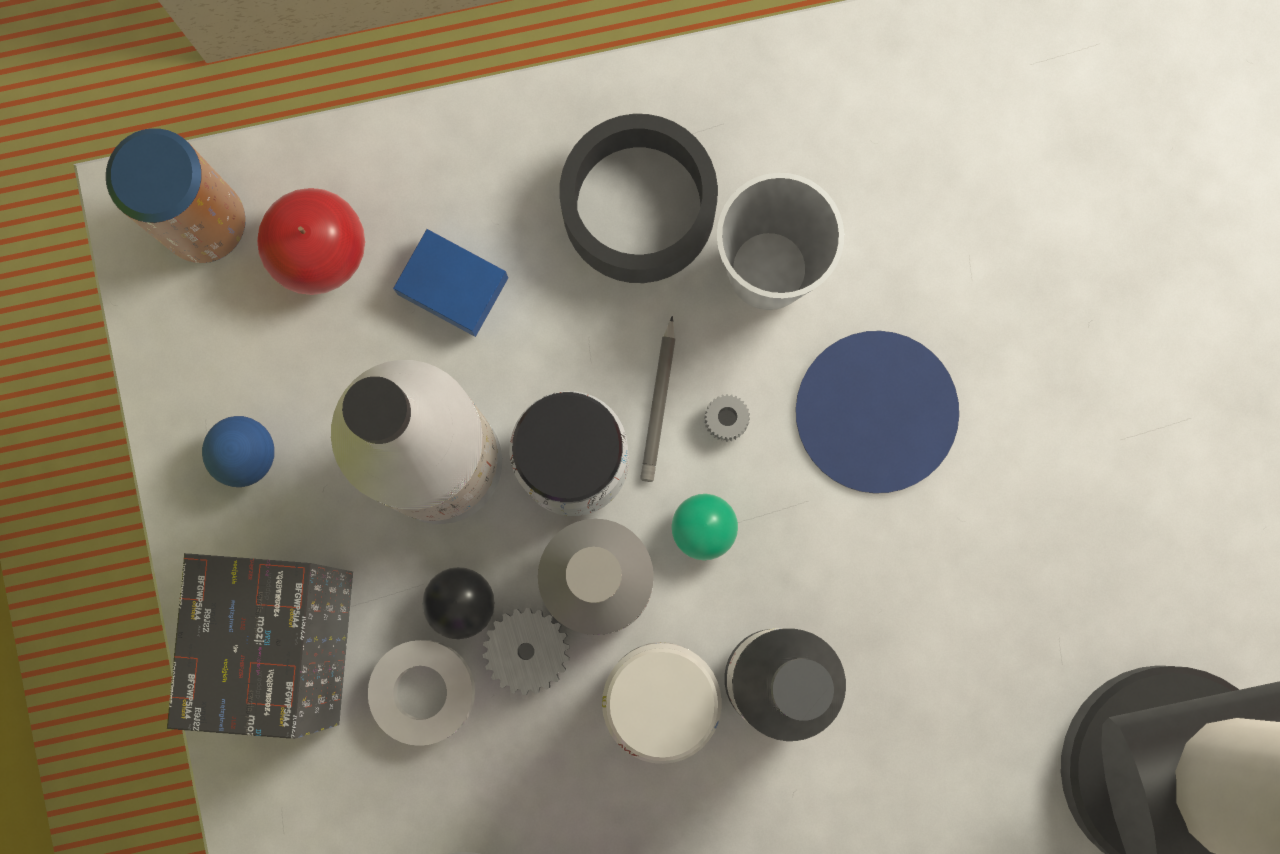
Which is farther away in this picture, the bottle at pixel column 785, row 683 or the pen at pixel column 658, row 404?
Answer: the pen
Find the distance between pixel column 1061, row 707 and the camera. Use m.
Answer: about 1.23 meters
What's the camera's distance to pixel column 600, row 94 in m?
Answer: about 1.27 meters
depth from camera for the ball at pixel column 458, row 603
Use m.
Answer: about 1.19 meters
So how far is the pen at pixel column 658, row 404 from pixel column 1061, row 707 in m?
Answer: about 0.30 meters
